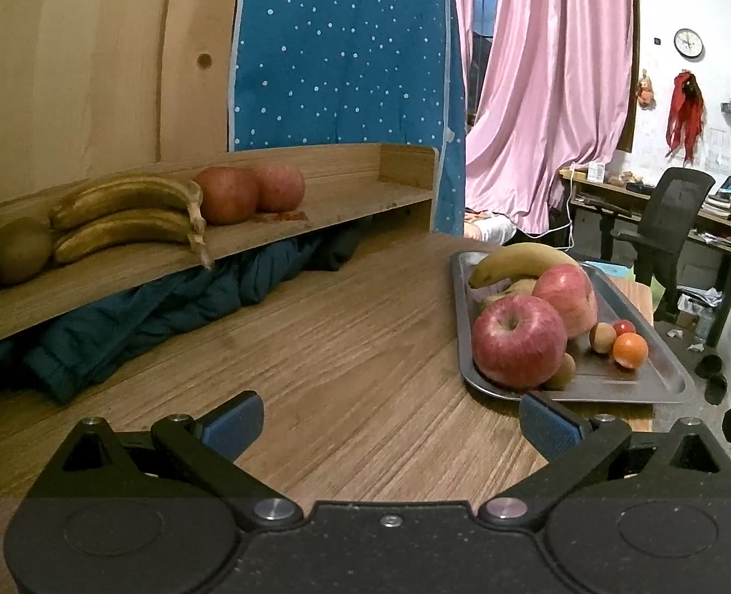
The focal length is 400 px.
whats closer to the camera the spot at [289, 429] or the steel tray at [657, 357]
spot at [289, 429]
From the camera, how far is the wooden shelf at [333, 209] in cm? Just the number.
46.1
Looking at this photo, what's the depth of the banana at [519, 258] in cm? Just the number.
36.9
The spot at [246, 325] is how far from the camera in cm? Just the number.
33.5
depth of the spot at [375, 131] relative to the spot at [349, 207], how much more
Use cm. Just the number.
14.6
Is the spot at [481, 287] less than 80 cm away from where the picture was taken? True or false?
true
Estimate the distance between the camera and the spot at [123, 573]. Use cm. Just the number.
3.9
Depth of the spot at [640, 420] from the viewer in cm? Just the number.
22.0
